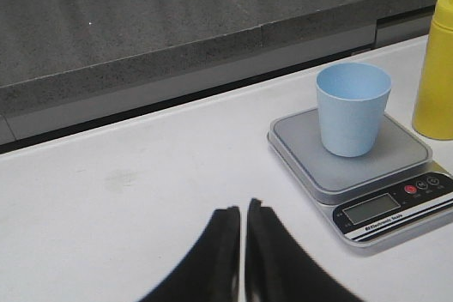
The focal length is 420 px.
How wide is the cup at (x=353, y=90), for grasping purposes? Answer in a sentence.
The breadth of the cup at (x=353, y=90) is about 65 mm.
